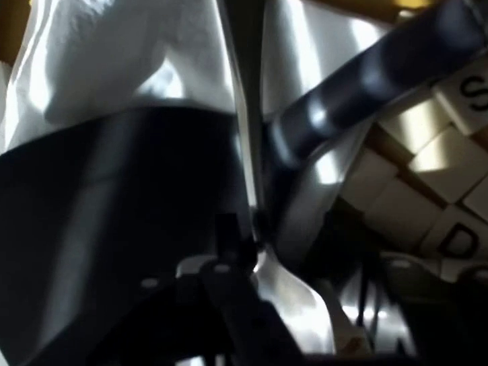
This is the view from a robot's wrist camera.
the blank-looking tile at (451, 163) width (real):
1.9cm
